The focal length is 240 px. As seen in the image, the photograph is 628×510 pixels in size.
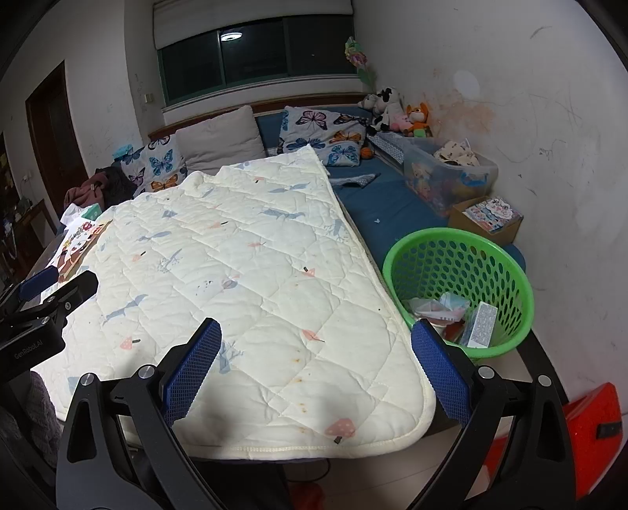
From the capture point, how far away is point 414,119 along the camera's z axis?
4.014 ft

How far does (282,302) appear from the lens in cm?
28.2

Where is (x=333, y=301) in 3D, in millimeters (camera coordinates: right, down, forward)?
(20, 56, 277)

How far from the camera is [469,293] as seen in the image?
1.444 ft

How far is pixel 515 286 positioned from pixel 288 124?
1588 mm

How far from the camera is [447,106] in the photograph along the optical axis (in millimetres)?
979

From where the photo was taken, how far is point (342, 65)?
1936 mm

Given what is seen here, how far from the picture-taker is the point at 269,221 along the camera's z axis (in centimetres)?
41.8

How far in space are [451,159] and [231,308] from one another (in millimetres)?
992

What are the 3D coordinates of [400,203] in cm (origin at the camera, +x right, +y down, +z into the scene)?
(37.6, -21.9, 101.9)

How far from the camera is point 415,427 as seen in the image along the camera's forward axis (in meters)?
0.160

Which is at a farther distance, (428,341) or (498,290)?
(498,290)

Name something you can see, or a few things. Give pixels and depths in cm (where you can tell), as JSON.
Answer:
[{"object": "laundry-style basket", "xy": [459, 290]}, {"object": "quilt", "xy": [243, 275], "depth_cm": 32.2}, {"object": "small carton", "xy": [482, 326], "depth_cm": 33.7}]

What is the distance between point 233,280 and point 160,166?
163.5 cm

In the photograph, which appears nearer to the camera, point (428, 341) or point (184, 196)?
point (428, 341)

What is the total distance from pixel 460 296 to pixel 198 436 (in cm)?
43.7

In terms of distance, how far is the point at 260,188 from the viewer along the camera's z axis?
1.766 ft
